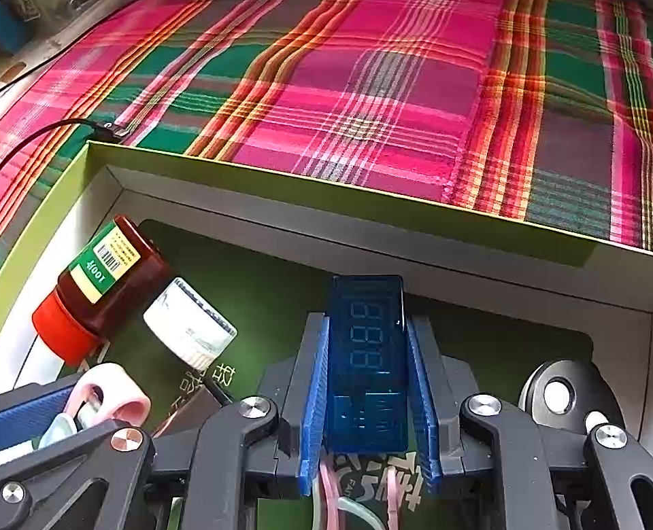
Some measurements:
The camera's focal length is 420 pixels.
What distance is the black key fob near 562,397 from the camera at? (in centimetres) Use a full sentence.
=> The black key fob near 562,397 has a depth from the camera of 9.3 cm.
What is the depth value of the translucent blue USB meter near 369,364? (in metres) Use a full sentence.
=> The depth of the translucent blue USB meter near 369,364 is 0.116 m.
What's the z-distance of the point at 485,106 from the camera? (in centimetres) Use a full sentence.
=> The distance from the camera to the point at 485,106 is 17.5 cm.
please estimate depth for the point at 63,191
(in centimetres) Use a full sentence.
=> From the lens, the point at 63,191 is about 15.9 cm away.
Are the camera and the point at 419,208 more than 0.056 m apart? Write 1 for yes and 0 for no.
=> 1
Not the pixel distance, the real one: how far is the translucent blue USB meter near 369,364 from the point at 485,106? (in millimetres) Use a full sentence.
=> The estimated distance from the point at 485,106 to the translucent blue USB meter near 369,364 is 132 mm.
